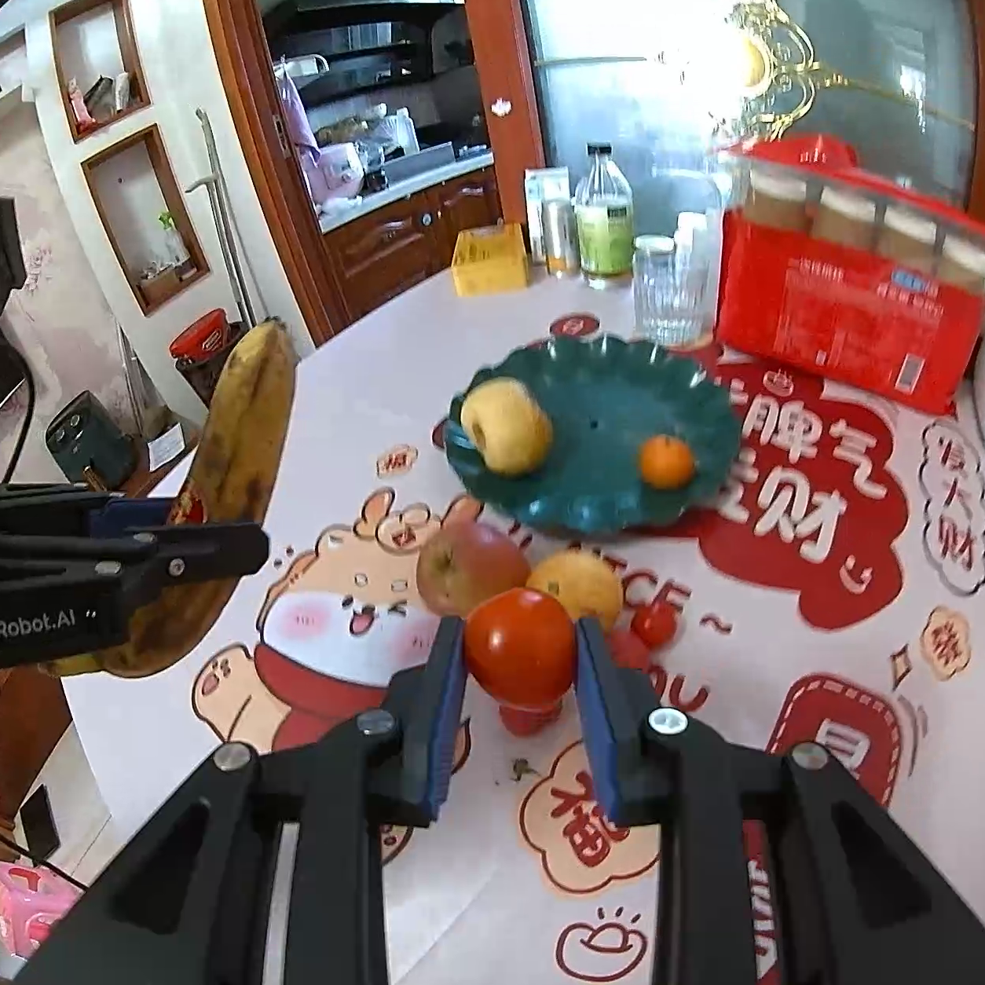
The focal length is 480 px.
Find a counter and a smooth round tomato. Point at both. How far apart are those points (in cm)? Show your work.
Counter: pixel (408, 188), depth ≈ 131.4 cm
Smooth round tomato: pixel (519, 646), depth ≈ 10.7 cm
Difference in the image plane ≈ 114.0 cm
Depth difference = 131.4 - 10.7 = 120.7 cm
Distance = √(difference in the image plane² + depth difference²) = √(114.0² + 120.7²) = 166.0 cm
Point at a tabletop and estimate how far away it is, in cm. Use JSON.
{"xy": [832, 671], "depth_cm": 23.8}
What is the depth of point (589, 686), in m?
0.097
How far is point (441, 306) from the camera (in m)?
0.607
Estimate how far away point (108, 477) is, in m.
1.096
